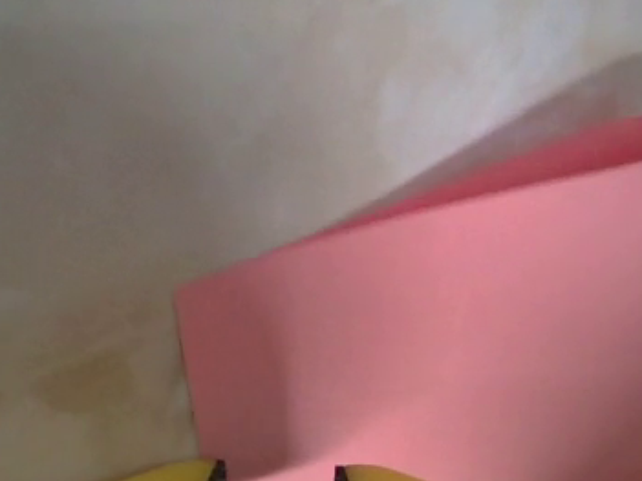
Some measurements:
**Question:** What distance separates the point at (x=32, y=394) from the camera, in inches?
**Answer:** 2.9 inches

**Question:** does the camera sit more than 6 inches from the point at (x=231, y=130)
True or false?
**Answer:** false

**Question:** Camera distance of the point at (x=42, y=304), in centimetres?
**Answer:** 7.1 centimetres

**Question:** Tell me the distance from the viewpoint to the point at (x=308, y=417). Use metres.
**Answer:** 0.097 metres

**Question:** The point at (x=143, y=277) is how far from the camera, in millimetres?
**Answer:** 77 millimetres

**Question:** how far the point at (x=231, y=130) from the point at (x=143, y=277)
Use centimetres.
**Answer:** 1.8 centimetres

